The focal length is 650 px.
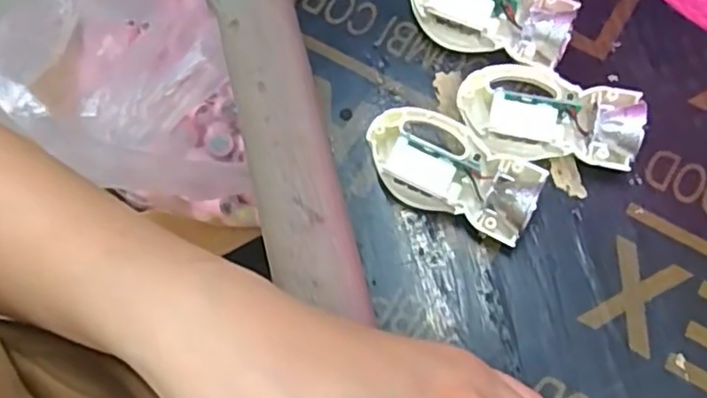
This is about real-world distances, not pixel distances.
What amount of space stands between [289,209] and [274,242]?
0.01 m

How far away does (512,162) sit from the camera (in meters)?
0.23

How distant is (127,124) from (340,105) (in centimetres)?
38.6

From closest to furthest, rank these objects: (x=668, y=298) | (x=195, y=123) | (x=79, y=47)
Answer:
(x=668, y=298)
(x=79, y=47)
(x=195, y=123)

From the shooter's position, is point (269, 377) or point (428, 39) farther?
point (428, 39)

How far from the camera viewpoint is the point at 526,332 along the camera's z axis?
23.3cm

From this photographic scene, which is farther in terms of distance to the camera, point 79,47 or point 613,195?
point 79,47

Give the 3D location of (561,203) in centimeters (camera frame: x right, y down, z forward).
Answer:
(7.9, 0.2, 24.5)

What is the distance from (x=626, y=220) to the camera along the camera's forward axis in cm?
24.0

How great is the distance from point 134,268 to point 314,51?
11.4cm

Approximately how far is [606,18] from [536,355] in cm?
14.2

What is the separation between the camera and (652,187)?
0.795 feet

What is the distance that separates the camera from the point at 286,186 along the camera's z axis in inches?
9.68

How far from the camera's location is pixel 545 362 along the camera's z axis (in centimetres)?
23.0

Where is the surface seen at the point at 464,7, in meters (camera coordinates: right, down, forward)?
(0.043, -0.074, 0.248)

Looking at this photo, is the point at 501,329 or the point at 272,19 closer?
the point at 501,329

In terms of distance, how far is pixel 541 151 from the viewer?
0.798 feet

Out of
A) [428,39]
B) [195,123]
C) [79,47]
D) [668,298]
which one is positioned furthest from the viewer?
[195,123]

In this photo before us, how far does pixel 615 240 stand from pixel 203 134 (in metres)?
0.63

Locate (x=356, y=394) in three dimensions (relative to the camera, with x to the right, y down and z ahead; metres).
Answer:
(0.001, 0.053, 0.178)

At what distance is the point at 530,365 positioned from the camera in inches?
9.06

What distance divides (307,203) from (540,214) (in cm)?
8.9

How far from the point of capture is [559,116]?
0.771ft
